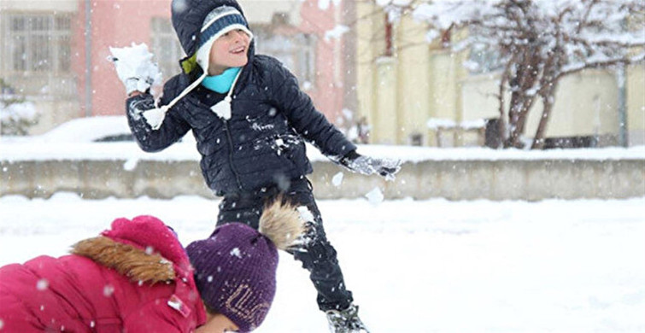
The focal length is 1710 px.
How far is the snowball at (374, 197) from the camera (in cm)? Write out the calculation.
Opposite edges: (367, 201), (382, 190)
True span ≈ 9.5 cm
Span in the image = √((382 - 367)² + (201 - 190)²) = 19 px
Depth = focal length · true span / span in the image = 1710 · 9.5 / 19 = 855.0 cm
